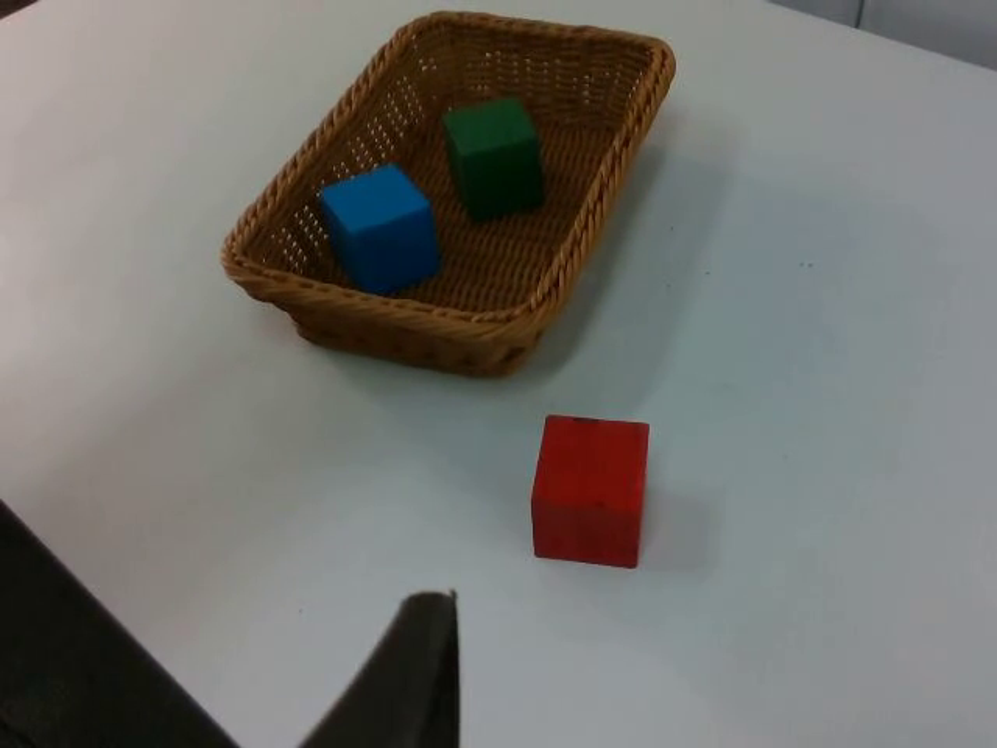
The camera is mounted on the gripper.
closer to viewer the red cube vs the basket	red cube
